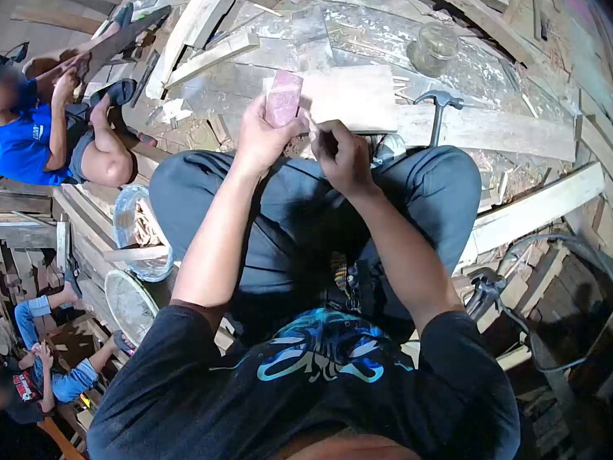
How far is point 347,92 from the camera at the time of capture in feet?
1.457

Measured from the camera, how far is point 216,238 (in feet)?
1.062

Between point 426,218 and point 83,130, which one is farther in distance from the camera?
point 83,130

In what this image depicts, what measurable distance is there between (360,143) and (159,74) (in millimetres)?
839

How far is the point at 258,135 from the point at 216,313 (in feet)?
0.864

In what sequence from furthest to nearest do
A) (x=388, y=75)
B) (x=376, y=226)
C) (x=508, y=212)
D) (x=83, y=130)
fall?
(x=83, y=130) > (x=508, y=212) > (x=388, y=75) > (x=376, y=226)

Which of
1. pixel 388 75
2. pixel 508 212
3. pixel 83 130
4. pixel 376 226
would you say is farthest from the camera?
pixel 83 130

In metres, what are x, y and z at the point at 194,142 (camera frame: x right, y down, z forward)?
(-0.372, -0.297, 0.749)

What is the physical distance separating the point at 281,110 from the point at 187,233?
224mm

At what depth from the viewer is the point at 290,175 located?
476 millimetres

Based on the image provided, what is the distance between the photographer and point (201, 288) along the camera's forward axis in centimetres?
32.6

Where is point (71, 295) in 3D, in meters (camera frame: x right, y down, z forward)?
(-1.579, 0.463, 1.103)

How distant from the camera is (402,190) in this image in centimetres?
40.5

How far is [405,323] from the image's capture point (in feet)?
1.434

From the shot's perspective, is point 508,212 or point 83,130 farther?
point 83,130

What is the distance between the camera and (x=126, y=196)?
1.755ft

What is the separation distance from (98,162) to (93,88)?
91.3 centimetres

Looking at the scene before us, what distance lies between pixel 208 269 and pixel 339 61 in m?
0.615

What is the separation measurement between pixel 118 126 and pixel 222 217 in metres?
1.054

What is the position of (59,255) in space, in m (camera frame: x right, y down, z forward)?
(-1.832, 0.204, 1.190)

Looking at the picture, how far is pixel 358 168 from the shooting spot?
33.8 centimetres

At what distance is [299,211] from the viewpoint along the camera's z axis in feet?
1.596
